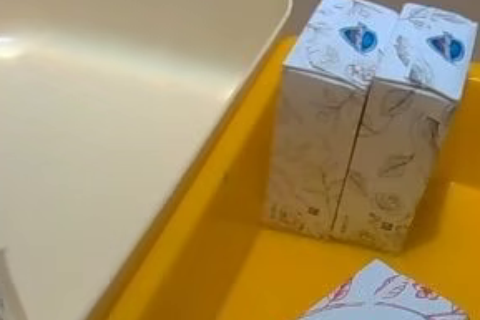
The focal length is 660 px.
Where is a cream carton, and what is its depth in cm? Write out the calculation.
Position in the image: (328, 73)
Edge pixels: (279, 100), (357, 124)
Span in pixels = sqrt((357 - 279)^2 + (124 - 100)^2) = 82 px
Actual span ≈ 3.3 cm
Depth = focal length * actual span / span in pixels = 660 * 3.3 / 82 = 26.6 cm
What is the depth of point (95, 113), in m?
0.394
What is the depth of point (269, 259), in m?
0.322
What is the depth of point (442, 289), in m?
0.316
